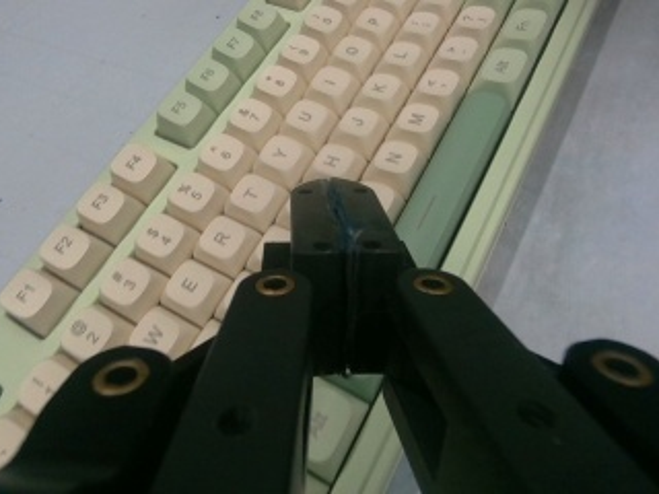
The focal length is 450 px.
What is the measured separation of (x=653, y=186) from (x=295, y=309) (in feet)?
0.527

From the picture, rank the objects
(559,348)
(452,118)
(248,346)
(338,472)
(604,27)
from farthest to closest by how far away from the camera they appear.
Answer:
(604,27) → (452,118) → (559,348) → (338,472) → (248,346)

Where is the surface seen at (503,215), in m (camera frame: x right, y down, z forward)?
(0.058, -0.011, 0.152)

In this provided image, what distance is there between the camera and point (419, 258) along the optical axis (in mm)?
137

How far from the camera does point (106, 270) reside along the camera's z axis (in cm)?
14.7

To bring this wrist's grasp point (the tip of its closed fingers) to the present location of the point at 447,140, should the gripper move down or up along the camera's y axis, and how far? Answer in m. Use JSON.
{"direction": "up", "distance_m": 0.032}

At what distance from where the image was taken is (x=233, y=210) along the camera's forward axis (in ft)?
0.498

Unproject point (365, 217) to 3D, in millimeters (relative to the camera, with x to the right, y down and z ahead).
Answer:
(7, -6, 94)

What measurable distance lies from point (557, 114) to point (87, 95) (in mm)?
237

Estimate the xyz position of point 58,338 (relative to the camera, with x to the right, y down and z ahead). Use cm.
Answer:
(-8.8, 3.0, 14.0)

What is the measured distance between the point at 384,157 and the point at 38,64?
0.781 feet

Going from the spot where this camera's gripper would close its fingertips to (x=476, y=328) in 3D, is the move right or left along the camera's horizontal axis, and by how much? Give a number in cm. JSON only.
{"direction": "right", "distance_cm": 2.3}

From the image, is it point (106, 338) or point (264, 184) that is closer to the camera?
point (106, 338)

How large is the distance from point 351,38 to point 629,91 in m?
0.117

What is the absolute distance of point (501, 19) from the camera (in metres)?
0.184

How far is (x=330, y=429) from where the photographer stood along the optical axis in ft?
0.385

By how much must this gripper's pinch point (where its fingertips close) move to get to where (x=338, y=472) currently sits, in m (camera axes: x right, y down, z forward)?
(0.004, 0.065, 0.011)

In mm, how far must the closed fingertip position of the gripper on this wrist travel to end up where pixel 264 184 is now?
54

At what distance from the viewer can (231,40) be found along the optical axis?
18.3 cm

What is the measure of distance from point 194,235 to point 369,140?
70 millimetres

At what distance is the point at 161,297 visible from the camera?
14.0 centimetres

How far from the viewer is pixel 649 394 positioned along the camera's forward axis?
6.0 cm

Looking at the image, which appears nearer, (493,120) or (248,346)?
(248,346)

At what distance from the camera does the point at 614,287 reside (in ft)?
0.504

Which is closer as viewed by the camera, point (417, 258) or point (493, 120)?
point (417, 258)

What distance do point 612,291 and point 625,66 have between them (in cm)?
10.7

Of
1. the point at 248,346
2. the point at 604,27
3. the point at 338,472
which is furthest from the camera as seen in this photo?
the point at 604,27
